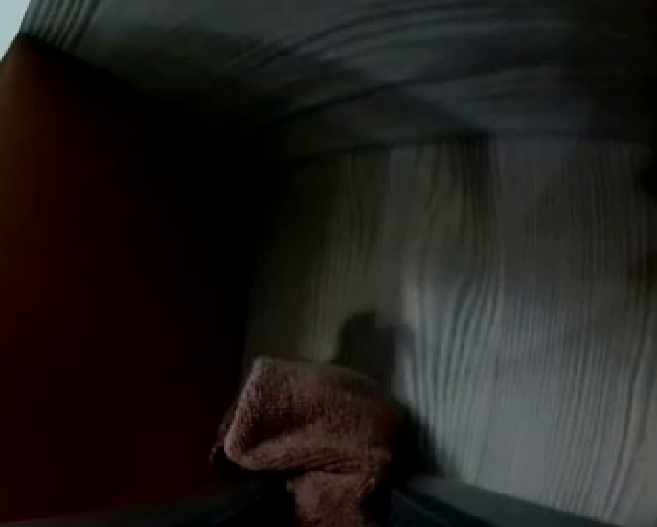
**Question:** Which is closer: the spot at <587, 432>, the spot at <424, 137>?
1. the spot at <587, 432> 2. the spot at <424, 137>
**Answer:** 1

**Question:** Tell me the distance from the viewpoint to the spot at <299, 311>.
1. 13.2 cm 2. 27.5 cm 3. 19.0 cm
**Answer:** 1

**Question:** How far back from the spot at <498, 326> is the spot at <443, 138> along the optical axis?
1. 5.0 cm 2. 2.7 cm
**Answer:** 2

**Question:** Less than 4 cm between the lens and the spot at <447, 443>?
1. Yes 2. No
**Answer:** 2

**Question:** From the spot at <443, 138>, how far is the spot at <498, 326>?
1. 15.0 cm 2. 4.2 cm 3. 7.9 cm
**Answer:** 3

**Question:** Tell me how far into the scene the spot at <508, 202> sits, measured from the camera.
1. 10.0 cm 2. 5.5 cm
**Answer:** 1

